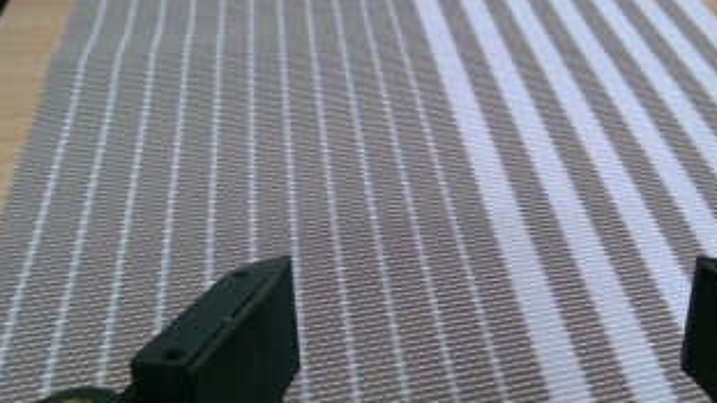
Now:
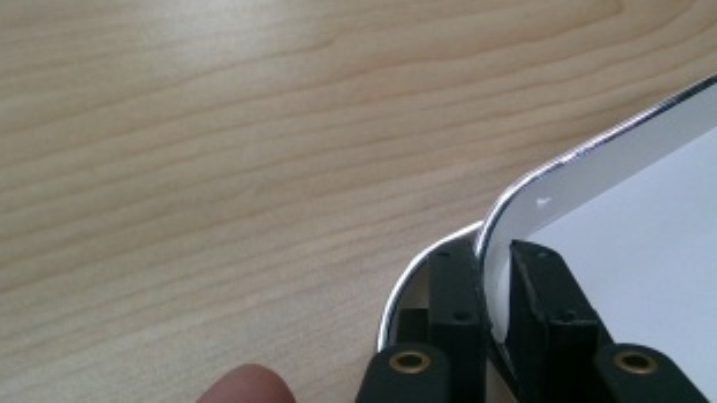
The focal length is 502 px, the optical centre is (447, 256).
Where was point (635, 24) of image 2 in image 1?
out of view
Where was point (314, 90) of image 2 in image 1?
out of view
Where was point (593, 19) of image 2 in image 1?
out of view
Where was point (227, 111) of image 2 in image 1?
out of view
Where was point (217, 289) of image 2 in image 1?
out of view
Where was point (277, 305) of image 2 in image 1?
out of view
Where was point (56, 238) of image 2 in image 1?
out of view
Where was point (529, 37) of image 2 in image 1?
out of view
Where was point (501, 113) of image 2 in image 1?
out of view
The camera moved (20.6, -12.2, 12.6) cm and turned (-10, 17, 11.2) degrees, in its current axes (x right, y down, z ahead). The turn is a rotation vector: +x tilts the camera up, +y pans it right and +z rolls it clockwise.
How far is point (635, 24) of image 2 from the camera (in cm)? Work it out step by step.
In image 1: out of view, so can't triangulate
Estimated depth: about 21.2 cm
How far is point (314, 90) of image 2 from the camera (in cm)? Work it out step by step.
In image 1: out of view, so can't triangulate
Estimated depth: about 15.6 cm
